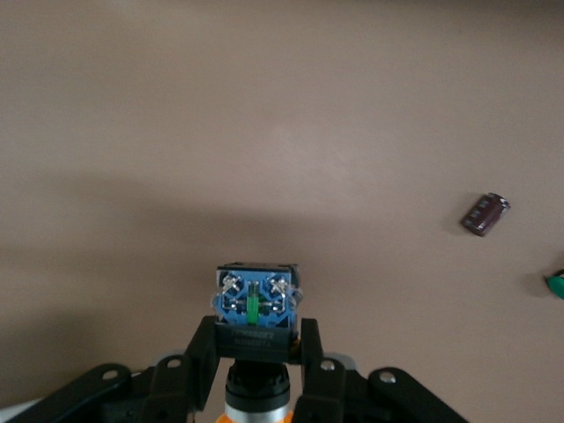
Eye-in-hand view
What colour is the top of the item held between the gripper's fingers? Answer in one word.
Blue
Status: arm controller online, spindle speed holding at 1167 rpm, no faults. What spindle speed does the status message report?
The spindle speed is reported as 1167 rpm.
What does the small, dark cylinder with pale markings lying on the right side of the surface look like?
An electrolytic capacitor
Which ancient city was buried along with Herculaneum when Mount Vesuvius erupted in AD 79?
Pompeii
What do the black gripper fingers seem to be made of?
Black plastic
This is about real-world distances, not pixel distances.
Tell me how far it is between the point at (x=281, y=97) and the point at (x=159, y=27).
17.9 centimeters.
Estimate the distance between the camera and the spot at (x=253, y=300).
14.5 centimeters.
need distance the point at (x=85, y=320) to the spot at (x=253, y=300)
42.3 centimeters.
